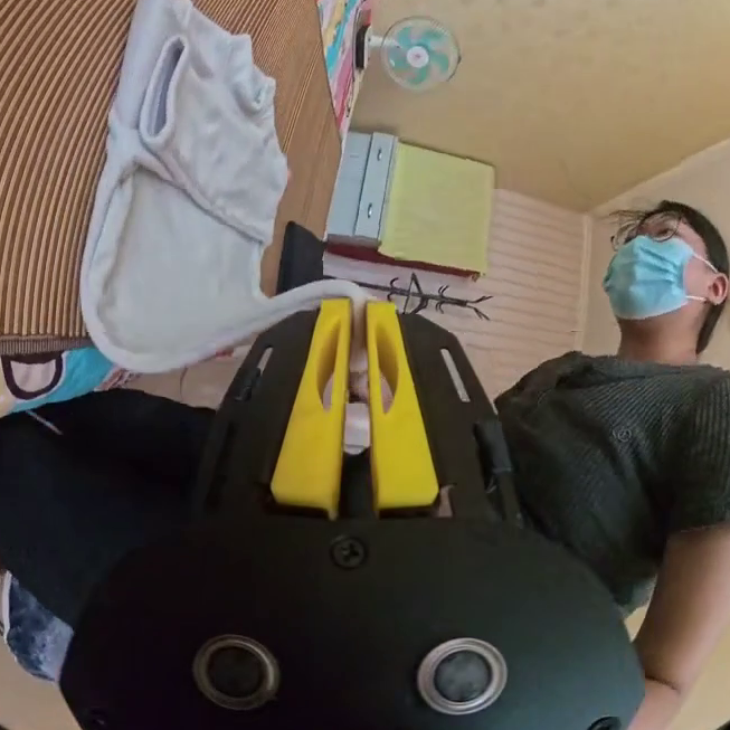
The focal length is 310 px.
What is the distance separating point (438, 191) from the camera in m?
2.395

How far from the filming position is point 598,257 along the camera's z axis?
282.5 cm

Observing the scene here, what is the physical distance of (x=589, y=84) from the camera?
3.505 feet

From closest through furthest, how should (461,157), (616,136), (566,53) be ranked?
1. (566,53)
2. (616,136)
3. (461,157)

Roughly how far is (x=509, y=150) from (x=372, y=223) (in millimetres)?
1373

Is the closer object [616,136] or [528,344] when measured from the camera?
[616,136]

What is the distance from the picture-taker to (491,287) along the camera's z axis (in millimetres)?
2920

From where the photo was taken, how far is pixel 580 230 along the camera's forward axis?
2864mm

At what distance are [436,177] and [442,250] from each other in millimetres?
671

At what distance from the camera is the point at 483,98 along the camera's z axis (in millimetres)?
1516

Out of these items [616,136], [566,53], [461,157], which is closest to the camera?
[566,53]

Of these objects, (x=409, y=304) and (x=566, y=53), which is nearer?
(x=566, y=53)

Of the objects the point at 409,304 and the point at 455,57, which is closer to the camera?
the point at 455,57

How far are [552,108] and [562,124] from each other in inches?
8.12

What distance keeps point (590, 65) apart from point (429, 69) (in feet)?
3.342

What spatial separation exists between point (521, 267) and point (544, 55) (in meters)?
2.129

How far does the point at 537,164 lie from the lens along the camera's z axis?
2152 mm

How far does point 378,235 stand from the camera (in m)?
2.336

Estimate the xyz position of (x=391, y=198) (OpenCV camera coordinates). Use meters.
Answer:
(0.231, -1.394, 2.376)

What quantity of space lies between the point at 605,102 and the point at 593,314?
2.396 meters

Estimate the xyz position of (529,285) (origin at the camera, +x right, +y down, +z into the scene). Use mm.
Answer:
(1743, -780, 2951)

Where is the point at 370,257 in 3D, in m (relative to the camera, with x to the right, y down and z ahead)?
(0.050, -0.956, 2.681)

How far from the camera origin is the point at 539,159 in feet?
6.759
